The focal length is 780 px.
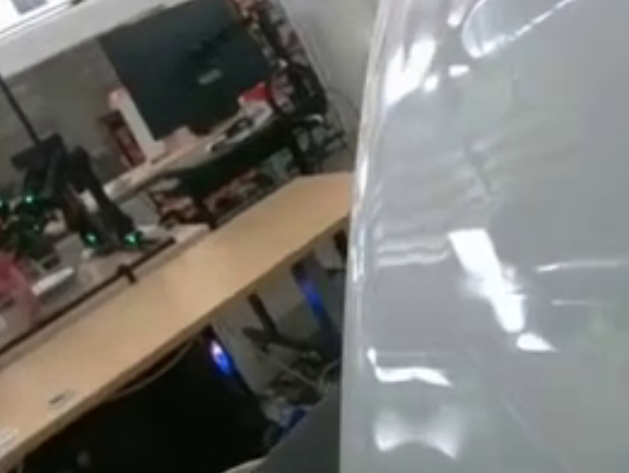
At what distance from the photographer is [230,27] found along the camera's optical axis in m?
3.176

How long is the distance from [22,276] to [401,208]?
9.088 ft

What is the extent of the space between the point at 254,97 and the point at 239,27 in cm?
28.0

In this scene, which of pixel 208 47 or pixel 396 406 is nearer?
pixel 396 406

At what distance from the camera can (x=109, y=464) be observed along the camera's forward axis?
2.305 metres

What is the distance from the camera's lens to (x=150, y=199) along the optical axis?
3243mm

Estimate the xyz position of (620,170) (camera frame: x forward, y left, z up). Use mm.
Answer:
(62, -25, 5)

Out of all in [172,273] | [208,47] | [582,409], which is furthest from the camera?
[208,47]

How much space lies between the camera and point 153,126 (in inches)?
120.92

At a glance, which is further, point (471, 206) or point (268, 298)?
point (268, 298)

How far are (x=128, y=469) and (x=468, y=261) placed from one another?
246.3cm

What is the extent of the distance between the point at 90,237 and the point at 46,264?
271 mm

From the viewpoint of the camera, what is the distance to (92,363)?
6.537 feet

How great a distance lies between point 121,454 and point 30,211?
110.3 cm

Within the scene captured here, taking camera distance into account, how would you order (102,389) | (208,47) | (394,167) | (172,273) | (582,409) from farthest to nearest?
(208,47), (172,273), (102,389), (394,167), (582,409)

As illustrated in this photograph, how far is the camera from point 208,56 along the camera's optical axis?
3.144 m

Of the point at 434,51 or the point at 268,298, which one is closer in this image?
the point at 434,51

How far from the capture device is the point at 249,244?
2.333 m

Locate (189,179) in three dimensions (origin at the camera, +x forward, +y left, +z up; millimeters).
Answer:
(3147, 493, 221)

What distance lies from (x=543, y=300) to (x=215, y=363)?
273.9 centimetres

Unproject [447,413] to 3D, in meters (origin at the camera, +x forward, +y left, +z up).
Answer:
(0.067, -0.012, -0.015)

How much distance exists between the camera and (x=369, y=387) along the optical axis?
0.243ft

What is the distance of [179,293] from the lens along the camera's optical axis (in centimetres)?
220.9
